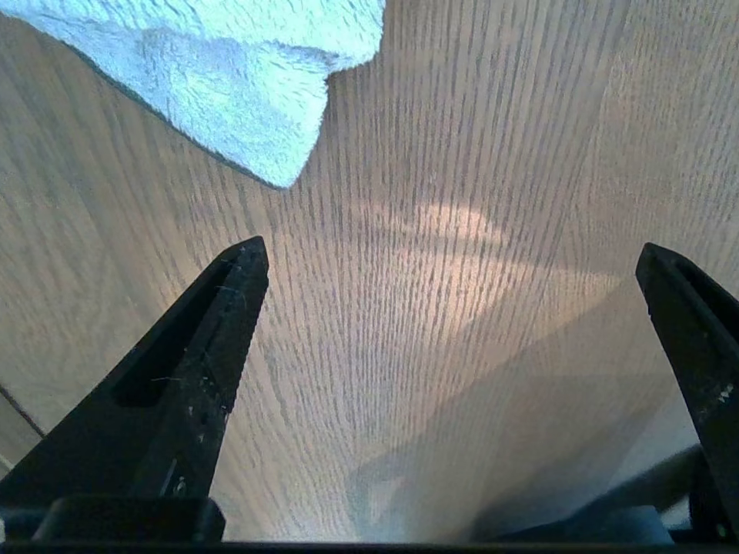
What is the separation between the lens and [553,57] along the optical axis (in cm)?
21.1

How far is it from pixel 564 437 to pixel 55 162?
0.420 meters

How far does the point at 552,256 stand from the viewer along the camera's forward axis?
28.8 centimetres

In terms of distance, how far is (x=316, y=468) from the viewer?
0.466 metres

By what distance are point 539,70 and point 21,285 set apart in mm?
302

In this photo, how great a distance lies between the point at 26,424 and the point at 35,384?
5.4cm

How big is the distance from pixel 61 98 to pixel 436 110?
162mm

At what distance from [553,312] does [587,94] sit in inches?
5.82

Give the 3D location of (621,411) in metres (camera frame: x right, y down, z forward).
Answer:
(0.213, 0.114, 0.403)

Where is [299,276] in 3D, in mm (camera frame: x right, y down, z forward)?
(-40, 0, 300)

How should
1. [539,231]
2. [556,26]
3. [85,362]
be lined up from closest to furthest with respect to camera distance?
[556,26], [539,231], [85,362]

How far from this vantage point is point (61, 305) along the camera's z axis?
315mm

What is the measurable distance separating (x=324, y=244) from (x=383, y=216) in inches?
1.50

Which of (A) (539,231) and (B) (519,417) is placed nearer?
(A) (539,231)

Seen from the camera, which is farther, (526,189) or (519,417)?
(519,417)

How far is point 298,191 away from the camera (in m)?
0.259

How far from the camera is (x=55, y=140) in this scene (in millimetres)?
240

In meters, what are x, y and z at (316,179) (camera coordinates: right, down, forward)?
(-0.026, -0.048, 0.254)

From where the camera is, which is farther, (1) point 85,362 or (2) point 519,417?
(2) point 519,417

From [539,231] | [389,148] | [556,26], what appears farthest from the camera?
[539,231]

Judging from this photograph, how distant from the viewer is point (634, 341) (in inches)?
13.42

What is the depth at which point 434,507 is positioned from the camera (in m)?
0.528

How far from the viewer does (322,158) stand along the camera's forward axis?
246 mm
